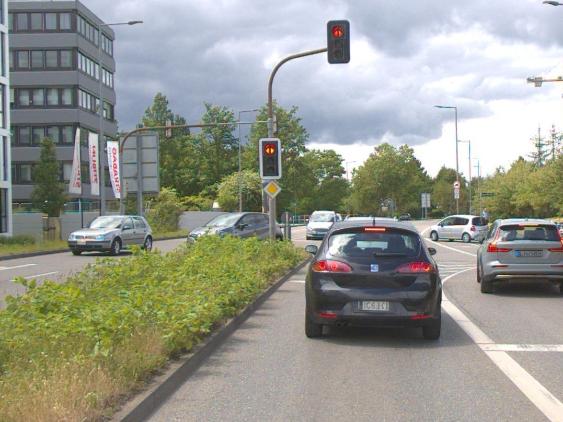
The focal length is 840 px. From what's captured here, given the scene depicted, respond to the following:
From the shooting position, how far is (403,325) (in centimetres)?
985

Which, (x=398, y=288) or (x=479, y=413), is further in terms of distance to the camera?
(x=398, y=288)

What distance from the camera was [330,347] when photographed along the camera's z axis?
993 centimetres

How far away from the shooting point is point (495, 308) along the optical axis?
14.1 metres

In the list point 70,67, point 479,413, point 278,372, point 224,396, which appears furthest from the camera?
point 70,67

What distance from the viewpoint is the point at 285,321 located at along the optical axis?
12327 millimetres

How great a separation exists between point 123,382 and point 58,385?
64 centimetres

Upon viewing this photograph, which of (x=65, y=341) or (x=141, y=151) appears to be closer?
(x=65, y=341)

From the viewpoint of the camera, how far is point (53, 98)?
81253mm

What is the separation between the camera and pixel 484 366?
8.70 metres

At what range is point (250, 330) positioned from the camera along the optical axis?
11234 millimetres

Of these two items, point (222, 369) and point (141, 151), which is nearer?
point (222, 369)

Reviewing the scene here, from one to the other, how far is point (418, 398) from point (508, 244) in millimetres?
9504

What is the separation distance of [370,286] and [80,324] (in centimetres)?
338

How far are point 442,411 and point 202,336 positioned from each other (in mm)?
3452

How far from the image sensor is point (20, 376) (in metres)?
6.34

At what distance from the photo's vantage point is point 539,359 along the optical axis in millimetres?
9186

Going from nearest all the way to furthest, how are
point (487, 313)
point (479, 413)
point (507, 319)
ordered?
point (479, 413)
point (507, 319)
point (487, 313)

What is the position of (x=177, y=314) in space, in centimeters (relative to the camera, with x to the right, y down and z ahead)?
(-115, 110, 961)

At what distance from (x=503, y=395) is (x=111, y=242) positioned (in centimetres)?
2562

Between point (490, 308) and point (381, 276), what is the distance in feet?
15.8

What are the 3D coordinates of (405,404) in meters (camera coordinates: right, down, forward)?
(1.02, 1.52, 6.89)

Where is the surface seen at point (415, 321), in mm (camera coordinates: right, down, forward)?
(1587, 1262, 9928)
